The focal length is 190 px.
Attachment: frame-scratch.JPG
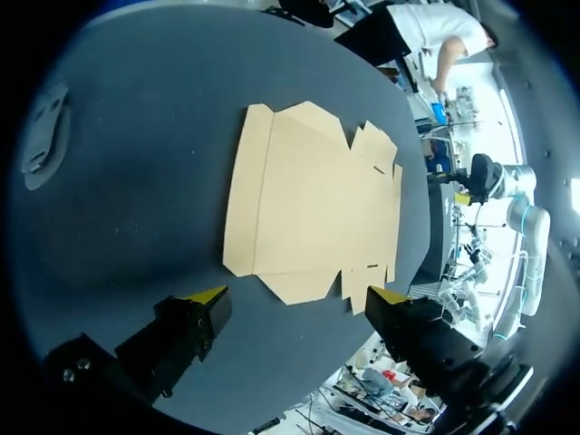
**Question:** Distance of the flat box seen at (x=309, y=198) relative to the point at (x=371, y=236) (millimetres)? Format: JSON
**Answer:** {"answer_mm": 166}

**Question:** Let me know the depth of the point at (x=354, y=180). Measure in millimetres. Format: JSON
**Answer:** {"answer_mm": 302}

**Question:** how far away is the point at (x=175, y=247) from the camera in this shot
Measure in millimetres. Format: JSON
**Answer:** {"answer_mm": 144}

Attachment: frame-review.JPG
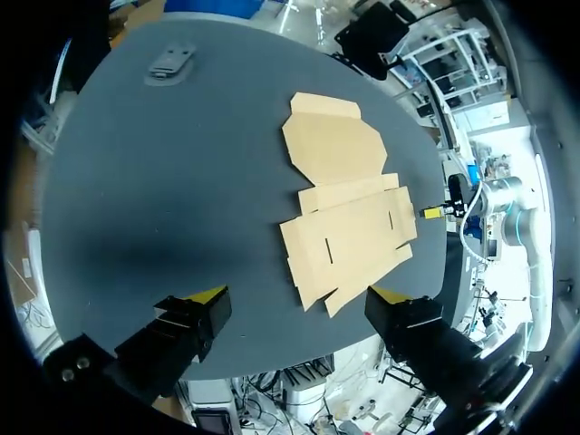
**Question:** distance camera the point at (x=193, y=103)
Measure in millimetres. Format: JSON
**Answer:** {"answer_mm": 212}

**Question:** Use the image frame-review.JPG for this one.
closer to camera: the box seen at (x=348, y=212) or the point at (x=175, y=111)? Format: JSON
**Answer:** {"answer": "point at (x=175, y=111)"}

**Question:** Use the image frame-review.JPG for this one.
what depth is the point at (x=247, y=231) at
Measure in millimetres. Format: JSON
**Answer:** {"answer_mm": 250}

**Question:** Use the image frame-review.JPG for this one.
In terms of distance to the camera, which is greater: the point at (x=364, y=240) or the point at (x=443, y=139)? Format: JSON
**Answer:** {"answer": "point at (x=443, y=139)"}

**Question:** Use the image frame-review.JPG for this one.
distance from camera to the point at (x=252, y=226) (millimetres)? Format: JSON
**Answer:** {"answer_mm": 253}

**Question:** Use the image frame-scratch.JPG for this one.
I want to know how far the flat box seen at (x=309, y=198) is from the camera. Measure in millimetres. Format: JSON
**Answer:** {"answer_mm": 240}

